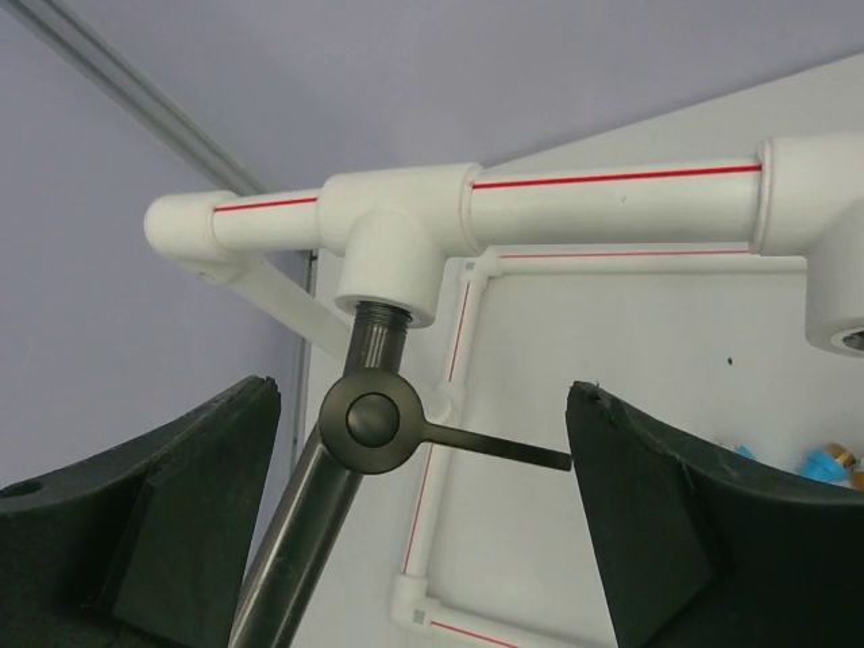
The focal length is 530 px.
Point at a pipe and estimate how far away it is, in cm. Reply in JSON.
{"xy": [706, 203], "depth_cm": 14.9}
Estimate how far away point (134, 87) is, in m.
0.54
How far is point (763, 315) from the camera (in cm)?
49.3
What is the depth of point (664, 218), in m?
0.15
